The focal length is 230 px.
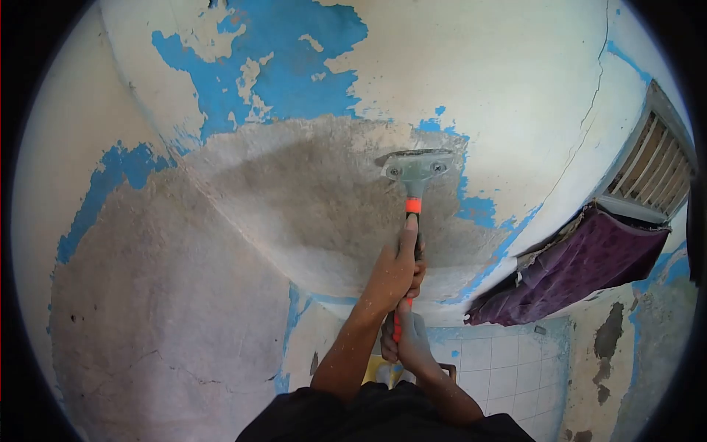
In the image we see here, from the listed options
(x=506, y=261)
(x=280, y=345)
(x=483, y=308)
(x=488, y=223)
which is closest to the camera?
(x=488, y=223)

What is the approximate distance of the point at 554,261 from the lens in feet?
1.306

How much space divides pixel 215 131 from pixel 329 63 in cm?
23.0

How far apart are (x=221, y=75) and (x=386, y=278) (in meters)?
0.352

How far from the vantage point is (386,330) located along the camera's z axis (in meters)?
0.319

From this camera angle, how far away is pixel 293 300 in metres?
1.009

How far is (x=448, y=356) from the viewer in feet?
5.301

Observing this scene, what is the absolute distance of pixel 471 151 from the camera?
283 mm

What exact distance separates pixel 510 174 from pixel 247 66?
1.357ft

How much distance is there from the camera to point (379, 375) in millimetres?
1237

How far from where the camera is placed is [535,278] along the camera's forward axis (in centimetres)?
44.2

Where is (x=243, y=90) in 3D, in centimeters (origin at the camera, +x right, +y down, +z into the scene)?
(-15.6, -18.8, 23.4)

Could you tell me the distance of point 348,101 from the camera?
250mm

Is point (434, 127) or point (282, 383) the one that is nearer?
point (434, 127)

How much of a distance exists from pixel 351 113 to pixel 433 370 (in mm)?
392

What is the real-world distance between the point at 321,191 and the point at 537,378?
2572mm

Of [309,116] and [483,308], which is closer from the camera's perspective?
[309,116]

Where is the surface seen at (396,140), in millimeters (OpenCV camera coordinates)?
(52, -123, 293)

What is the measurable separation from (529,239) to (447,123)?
419 mm

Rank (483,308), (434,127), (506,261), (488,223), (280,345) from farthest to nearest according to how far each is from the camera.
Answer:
(280,345) > (483,308) > (506,261) > (488,223) > (434,127)

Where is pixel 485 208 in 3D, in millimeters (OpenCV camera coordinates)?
(242, -41, 383)

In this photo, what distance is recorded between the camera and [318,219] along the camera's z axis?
1.652 ft

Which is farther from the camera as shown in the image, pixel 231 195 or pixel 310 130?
pixel 231 195
